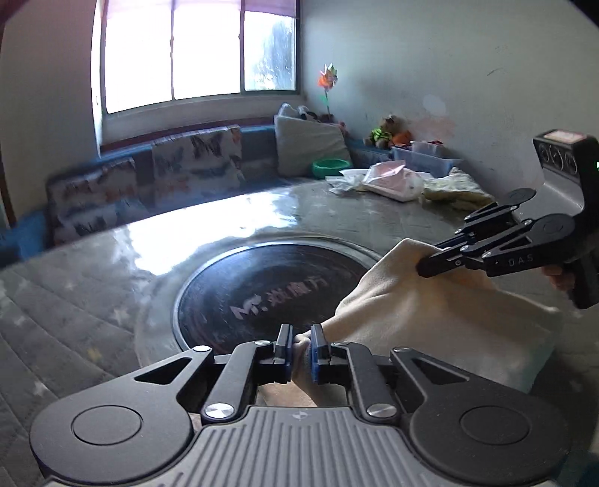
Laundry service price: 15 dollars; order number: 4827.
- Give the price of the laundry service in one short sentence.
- The laundry service costs 15 dollars.
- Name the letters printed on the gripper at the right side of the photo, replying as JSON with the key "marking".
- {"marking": "DAS"}
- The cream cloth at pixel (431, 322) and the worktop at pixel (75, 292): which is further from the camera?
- the worktop
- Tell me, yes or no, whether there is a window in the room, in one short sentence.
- Yes, there is a window in the room.
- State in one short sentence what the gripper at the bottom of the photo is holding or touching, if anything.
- The gripper is holding a cream cloth between its fingertips.
